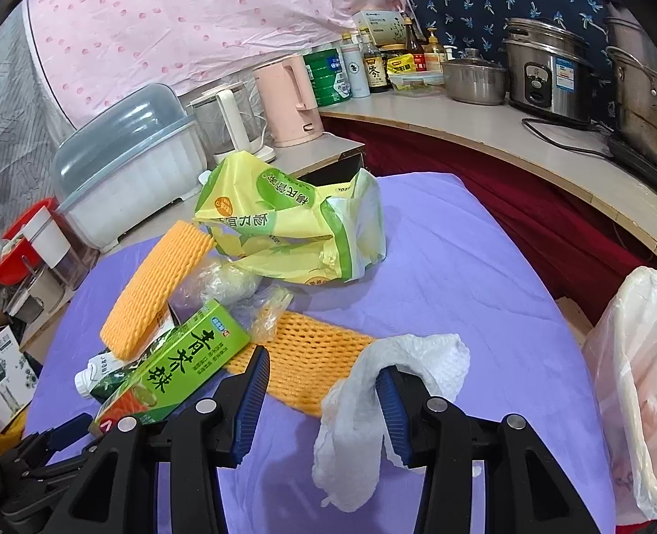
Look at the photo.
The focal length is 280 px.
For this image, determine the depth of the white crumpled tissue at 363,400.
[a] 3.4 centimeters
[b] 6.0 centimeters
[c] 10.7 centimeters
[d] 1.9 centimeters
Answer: [c] 10.7 centimeters
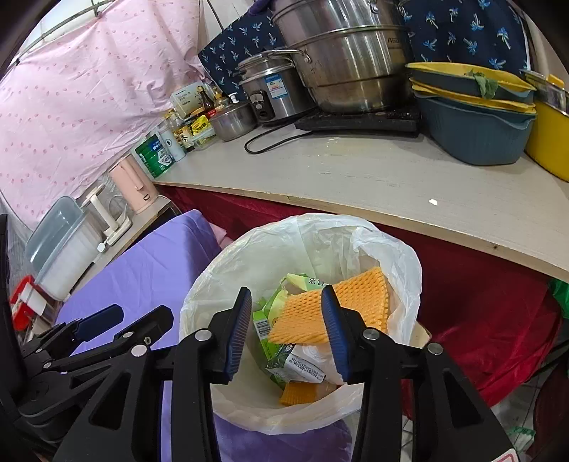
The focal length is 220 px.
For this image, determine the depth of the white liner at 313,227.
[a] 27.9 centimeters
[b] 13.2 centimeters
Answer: [a] 27.9 centimeters
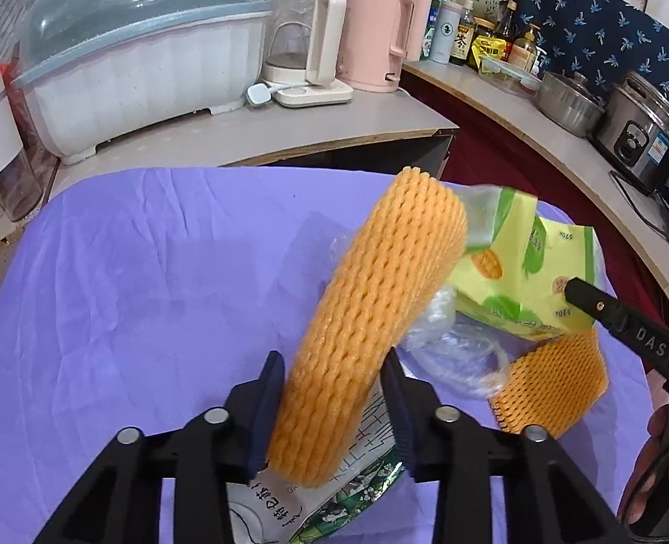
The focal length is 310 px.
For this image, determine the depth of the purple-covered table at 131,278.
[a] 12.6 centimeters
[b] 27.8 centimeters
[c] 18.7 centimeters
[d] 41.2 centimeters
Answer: [c] 18.7 centimeters
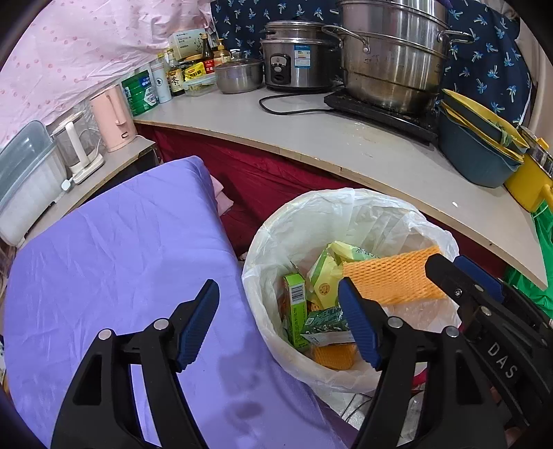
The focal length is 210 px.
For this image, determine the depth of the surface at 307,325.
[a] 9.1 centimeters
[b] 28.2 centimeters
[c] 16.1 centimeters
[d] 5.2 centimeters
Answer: [b] 28.2 centimeters
